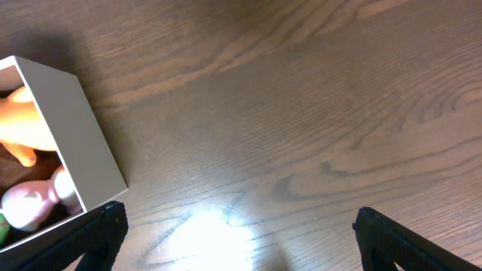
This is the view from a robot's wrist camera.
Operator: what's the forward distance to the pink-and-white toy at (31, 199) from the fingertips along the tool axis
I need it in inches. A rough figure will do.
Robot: ~6 inches
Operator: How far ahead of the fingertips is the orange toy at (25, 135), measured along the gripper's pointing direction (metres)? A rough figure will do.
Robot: ~0.19 metres
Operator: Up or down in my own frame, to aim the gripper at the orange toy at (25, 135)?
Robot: down
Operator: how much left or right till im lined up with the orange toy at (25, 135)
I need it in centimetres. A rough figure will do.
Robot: 26 centimetres to the left
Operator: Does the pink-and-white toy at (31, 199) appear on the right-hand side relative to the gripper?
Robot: no
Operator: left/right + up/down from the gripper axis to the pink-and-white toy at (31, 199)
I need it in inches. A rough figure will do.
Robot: 10 inches to the left / 5 inches down
